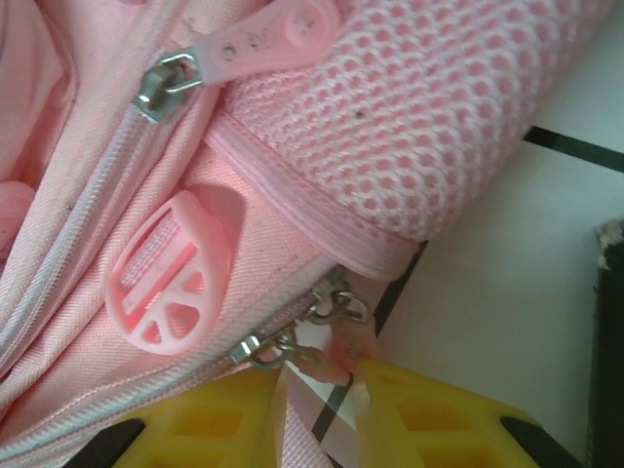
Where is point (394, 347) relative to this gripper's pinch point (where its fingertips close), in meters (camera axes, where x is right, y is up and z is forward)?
(0.020, 0.006, 0.008)

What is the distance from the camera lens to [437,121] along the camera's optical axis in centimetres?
6.4

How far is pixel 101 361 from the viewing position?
0.328 feet

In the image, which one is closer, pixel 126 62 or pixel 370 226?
pixel 370 226

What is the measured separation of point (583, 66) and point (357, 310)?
7.8 centimetres

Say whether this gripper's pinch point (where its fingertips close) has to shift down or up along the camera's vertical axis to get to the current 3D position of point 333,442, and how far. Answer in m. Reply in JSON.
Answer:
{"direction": "down", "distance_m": 0.022}

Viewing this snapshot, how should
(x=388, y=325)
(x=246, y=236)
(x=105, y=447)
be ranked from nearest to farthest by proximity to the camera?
(x=105, y=447)
(x=246, y=236)
(x=388, y=325)

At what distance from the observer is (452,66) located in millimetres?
64

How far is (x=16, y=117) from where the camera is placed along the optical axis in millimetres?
103

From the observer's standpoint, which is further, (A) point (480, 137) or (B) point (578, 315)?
(B) point (578, 315)

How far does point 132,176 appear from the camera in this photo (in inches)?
3.44

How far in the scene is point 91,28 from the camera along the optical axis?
0.328 feet

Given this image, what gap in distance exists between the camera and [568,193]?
3.44 inches

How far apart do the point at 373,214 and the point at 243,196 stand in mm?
30

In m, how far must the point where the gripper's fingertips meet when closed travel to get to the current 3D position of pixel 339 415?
0.020

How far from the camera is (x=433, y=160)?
0.210ft

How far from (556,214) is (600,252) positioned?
0.46 inches

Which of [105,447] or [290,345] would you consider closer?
[105,447]

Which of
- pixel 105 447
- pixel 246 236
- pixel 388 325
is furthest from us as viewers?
pixel 388 325

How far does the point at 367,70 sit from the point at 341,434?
91 millimetres

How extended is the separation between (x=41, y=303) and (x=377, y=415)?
0.085 m

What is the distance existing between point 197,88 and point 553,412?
0.105 meters

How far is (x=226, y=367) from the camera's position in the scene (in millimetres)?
82

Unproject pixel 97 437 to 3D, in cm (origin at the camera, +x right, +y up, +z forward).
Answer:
(-3.4, -3.1, 6.0)

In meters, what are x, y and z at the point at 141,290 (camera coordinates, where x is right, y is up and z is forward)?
(-0.039, -0.012, 0.087)

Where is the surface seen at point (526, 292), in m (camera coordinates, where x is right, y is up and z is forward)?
(0.050, -0.013, 0.089)

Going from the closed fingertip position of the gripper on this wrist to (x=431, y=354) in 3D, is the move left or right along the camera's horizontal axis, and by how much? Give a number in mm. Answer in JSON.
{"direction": "right", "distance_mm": 28}
